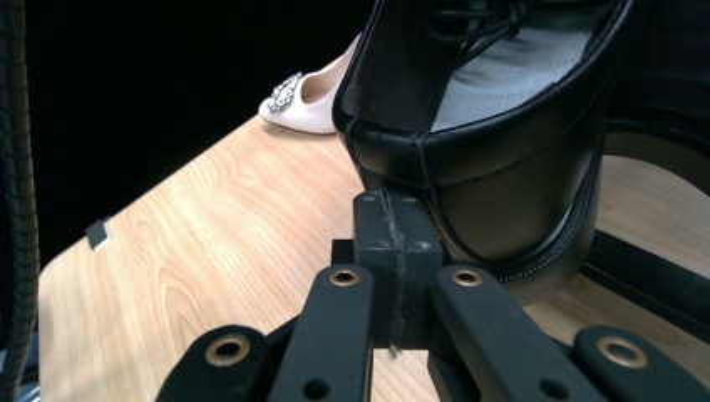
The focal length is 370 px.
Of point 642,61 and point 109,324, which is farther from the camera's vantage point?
point 109,324

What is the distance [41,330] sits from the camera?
0.352 m

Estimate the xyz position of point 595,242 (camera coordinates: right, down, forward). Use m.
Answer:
(0.150, 0.026, 0.225)

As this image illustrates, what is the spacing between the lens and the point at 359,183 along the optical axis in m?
0.345

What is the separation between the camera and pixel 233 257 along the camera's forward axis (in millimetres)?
333

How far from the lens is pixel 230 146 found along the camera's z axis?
464 millimetres

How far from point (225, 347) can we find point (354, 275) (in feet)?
0.090

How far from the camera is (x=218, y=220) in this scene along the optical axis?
1.230 feet

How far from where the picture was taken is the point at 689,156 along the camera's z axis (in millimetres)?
143

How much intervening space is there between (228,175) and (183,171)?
0.080m

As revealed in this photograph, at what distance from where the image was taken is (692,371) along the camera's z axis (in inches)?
7.10

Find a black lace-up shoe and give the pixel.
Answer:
(519,159)

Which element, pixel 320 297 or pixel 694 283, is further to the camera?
pixel 694 283

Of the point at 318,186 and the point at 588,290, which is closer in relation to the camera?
the point at 588,290

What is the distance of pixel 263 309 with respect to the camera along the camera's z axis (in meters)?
0.286

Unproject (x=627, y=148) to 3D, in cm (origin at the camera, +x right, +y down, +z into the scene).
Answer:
(12.0, -2.3, 15.9)

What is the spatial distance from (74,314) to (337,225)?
0.902ft

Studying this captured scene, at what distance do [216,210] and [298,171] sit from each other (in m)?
0.097
